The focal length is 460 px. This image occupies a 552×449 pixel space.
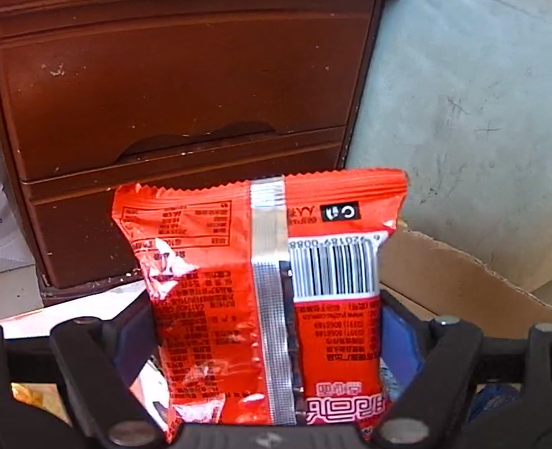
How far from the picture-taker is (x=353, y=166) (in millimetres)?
676

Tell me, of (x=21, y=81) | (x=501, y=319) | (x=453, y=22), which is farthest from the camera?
(x=453, y=22)

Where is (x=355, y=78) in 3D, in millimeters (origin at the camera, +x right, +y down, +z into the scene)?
(105, -189, 576)

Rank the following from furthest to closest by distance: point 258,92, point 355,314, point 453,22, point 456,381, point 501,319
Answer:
point 258,92
point 453,22
point 501,319
point 355,314
point 456,381

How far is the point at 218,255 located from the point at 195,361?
3.5 cm

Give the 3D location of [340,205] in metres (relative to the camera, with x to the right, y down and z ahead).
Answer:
(0.019, -0.005, 0.133)

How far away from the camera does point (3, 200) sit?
597 mm

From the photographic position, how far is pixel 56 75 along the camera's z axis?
0.40 metres

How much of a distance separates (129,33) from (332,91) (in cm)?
27.4

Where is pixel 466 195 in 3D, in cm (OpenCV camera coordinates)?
(21.4, -3.0, 48.7)

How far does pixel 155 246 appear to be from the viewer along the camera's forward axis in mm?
129

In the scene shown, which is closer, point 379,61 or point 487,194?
point 487,194

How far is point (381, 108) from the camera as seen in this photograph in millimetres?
583

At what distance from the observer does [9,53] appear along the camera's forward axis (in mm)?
356

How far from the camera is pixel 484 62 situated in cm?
41.9

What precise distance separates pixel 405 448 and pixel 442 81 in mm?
488

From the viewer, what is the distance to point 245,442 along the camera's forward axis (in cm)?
6.1

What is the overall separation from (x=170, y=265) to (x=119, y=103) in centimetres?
37.3

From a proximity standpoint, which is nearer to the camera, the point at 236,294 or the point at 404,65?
the point at 236,294

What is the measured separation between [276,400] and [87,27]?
381mm

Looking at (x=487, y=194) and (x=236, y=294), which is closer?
(x=236, y=294)

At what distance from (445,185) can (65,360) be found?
19.61 inches

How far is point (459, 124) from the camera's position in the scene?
0.47m
